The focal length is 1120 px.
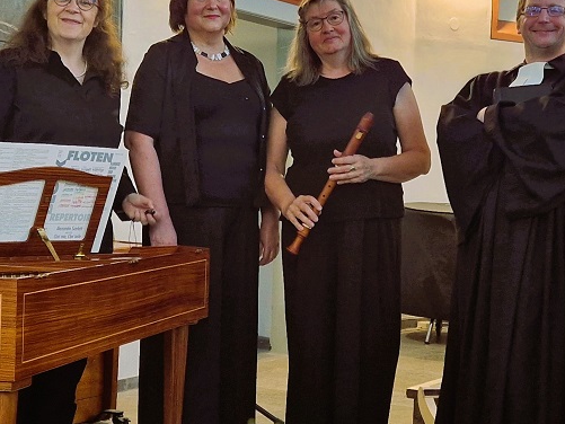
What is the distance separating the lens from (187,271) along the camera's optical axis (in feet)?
10.4

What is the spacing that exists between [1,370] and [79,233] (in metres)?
0.61

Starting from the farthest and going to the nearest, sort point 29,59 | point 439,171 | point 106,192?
point 439,171 > point 29,59 > point 106,192

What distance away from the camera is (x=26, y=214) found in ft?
8.80

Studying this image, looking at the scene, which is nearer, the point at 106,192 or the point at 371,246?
the point at 106,192

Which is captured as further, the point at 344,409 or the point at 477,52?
the point at 477,52

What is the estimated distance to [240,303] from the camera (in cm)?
361

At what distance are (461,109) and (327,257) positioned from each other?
2.03 ft

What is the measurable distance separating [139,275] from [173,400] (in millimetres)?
546

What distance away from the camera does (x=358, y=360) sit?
11.3ft

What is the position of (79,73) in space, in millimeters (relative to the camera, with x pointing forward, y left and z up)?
(3490, 604, 415)

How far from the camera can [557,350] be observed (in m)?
3.12

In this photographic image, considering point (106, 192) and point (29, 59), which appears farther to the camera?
point (29, 59)

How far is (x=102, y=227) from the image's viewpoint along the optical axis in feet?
9.66

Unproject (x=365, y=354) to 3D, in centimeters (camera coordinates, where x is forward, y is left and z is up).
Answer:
(346, -26, -44)

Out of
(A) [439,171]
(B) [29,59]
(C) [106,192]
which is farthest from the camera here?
(A) [439,171]

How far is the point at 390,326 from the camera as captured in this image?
3.47 m

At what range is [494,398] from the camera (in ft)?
10.3

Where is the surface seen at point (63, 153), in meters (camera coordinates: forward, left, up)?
(2.70, 0.50, 0.13)

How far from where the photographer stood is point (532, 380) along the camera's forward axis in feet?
10.3

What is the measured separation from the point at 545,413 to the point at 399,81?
3.74 feet

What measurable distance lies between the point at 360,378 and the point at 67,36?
1345 millimetres

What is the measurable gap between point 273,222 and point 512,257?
90cm
